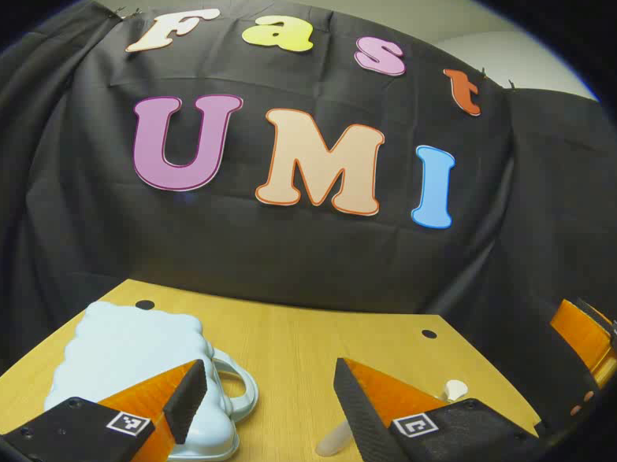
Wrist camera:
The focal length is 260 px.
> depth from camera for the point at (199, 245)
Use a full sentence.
Seen from the camera, the point at (199, 245) lies at a depth of 63.4 cm.
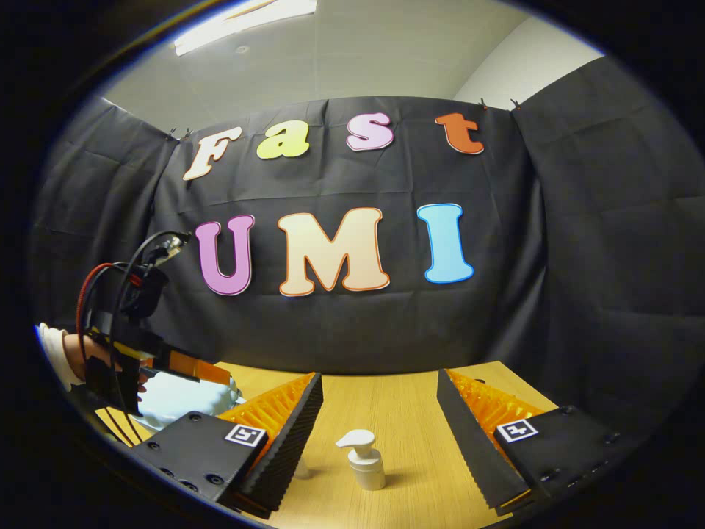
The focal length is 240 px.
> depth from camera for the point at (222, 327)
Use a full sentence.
Seen from the camera, the point at (222, 327) lies at a depth of 76.7 cm.
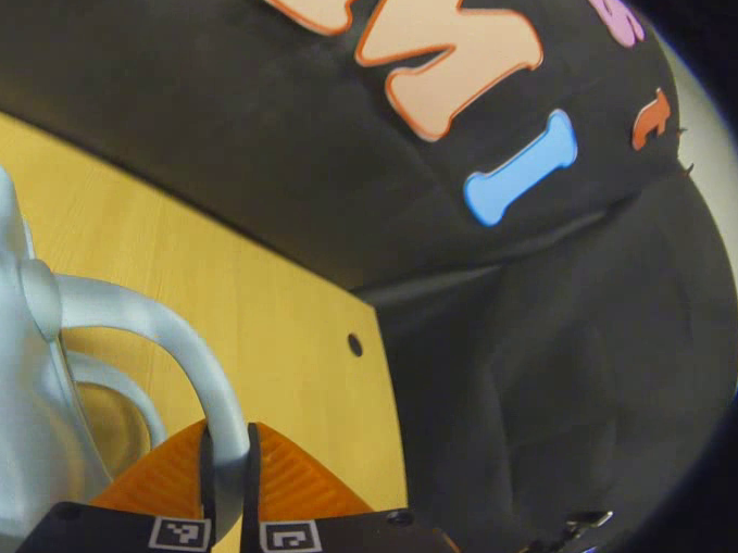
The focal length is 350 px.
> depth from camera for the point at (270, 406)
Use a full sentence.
Seen from the camera, the point at (270, 406) lies at a depth of 42.4 cm.
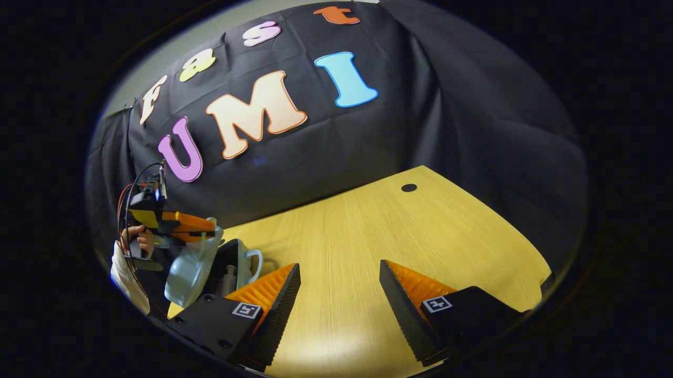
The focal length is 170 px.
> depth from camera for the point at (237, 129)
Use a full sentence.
Seen from the camera, the point at (237, 129) lies at a depth of 52.0 cm.
